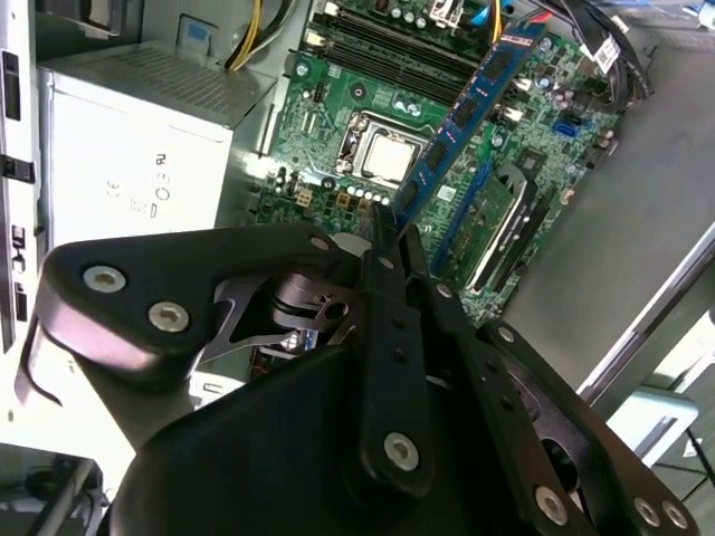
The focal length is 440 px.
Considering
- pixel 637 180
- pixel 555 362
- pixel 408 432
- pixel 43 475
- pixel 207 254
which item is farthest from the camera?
pixel 43 475

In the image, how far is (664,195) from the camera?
0.905 ft

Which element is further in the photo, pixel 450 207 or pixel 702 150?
pixel 450 207

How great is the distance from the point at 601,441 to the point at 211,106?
0.206 meters

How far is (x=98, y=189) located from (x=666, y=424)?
0.600 metres

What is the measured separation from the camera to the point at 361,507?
0.208 feet

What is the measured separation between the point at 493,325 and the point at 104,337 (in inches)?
3.80

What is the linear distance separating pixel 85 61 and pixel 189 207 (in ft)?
0.272

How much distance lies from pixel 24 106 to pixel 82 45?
59 millimetres

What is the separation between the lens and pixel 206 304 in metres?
0.081

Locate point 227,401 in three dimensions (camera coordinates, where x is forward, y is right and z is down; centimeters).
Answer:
(7.0, -2.1, 2.2)

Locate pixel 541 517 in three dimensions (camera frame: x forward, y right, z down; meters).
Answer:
(0.064, 0.027, 0.037)

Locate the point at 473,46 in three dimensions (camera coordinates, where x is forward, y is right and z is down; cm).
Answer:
(29.8, 7.9, -14.8)

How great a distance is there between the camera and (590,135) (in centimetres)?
33.7

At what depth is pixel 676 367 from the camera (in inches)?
19.32

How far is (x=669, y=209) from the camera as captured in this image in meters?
0.269

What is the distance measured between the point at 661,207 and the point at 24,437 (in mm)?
689

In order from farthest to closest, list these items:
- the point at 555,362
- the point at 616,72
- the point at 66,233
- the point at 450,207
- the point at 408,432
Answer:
the point at 450,207
the point at 555,362
the point at 616,72
the point at 66,233
the point at 408,432

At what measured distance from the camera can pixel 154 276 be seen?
0.081 metres

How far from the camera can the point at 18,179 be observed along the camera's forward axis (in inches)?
7.67

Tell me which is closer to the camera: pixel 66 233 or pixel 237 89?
pixel 66 233

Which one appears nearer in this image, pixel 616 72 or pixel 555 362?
pixel 616 72

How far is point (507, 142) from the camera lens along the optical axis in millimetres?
341
